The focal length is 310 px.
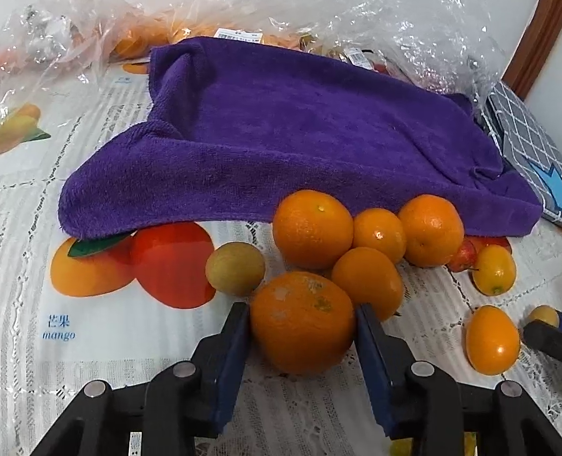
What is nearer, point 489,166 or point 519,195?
point 519,195

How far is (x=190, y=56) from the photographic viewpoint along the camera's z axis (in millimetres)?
226

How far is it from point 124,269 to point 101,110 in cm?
15.9

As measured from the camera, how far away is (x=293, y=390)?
11.2cm

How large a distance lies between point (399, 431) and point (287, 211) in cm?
10.5

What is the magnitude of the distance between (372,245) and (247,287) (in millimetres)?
66

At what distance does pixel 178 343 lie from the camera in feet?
0.37

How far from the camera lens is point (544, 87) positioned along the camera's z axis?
46.3 cm

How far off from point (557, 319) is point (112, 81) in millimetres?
426

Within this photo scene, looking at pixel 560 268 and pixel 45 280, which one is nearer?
pixel 45 280

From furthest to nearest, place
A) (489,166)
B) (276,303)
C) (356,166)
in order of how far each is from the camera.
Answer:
1. (489,166)
2. (356,166)
3. (276,303)

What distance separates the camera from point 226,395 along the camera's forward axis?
0.243 feet

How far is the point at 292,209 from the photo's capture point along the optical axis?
0.471ft

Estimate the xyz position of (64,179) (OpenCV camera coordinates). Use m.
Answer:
(-0.133, -0.030, 0.153)

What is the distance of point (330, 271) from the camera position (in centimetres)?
15.0

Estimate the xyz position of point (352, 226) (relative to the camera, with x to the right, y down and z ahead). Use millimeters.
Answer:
(35, -1, 150)

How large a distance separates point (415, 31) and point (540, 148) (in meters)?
0.29

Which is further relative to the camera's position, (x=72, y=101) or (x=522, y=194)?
(x=522, y=194)

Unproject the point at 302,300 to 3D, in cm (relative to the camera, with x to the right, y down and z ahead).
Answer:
(0.7, 2.5, 10.4)

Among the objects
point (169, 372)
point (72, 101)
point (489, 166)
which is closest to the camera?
point (169, 372)

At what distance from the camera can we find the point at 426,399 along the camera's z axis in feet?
0.20

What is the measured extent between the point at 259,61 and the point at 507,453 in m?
0.34

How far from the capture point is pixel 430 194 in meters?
0.16
